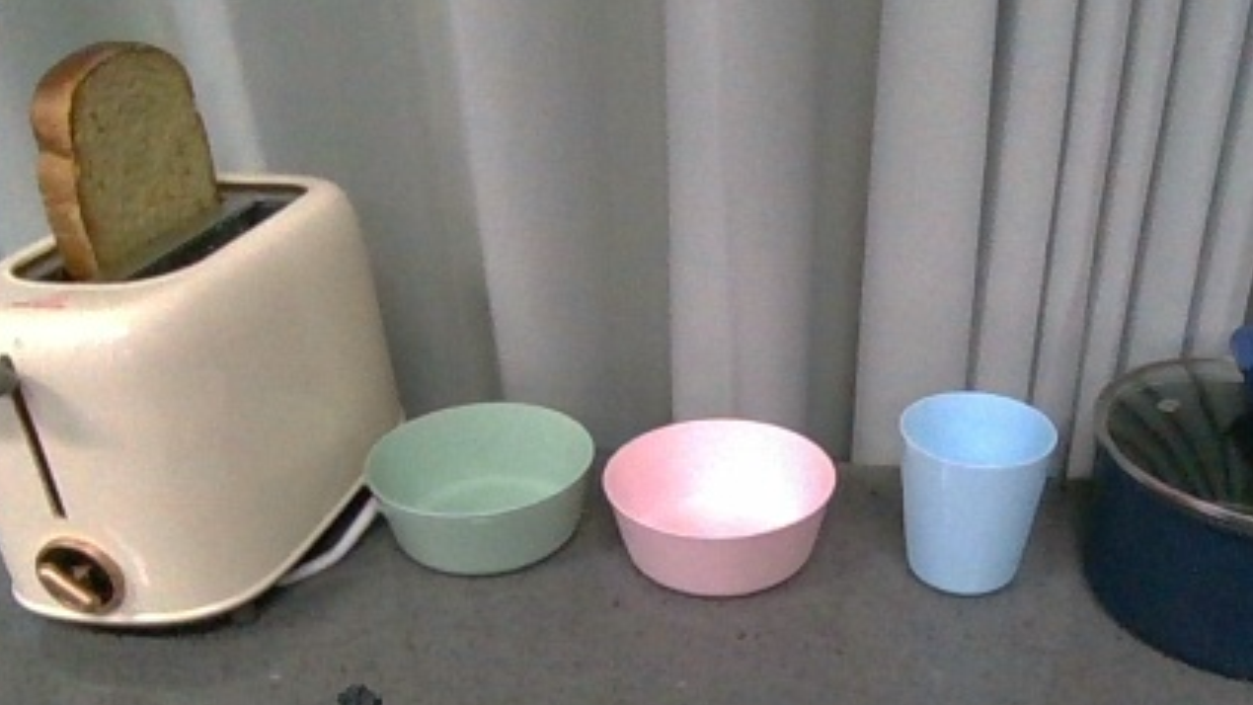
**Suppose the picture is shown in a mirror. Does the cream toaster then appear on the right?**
yes

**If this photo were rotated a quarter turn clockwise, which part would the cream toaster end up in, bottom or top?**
top

